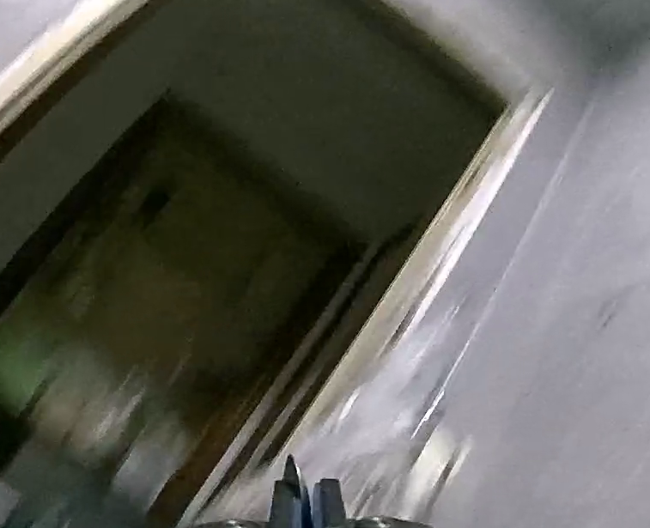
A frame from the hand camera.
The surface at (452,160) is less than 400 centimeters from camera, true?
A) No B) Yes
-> B)
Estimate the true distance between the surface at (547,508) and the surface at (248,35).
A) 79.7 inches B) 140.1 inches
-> A)
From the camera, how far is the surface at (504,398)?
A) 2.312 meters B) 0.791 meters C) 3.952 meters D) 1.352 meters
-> B)
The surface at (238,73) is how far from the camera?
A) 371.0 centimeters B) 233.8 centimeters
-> B)
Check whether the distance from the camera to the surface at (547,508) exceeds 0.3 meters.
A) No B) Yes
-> B)
